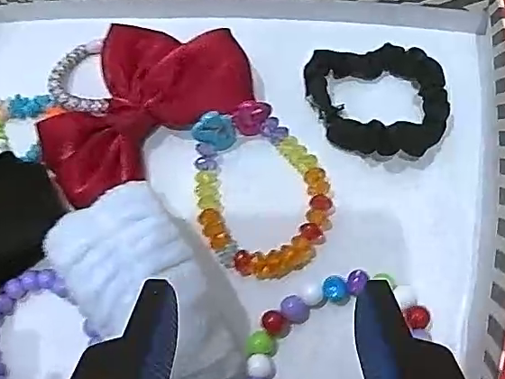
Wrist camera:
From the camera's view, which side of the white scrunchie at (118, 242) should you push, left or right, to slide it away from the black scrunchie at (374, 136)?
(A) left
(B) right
B
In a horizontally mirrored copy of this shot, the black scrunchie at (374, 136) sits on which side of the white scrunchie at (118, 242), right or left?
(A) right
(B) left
B
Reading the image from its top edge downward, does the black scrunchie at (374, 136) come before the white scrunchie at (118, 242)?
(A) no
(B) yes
B
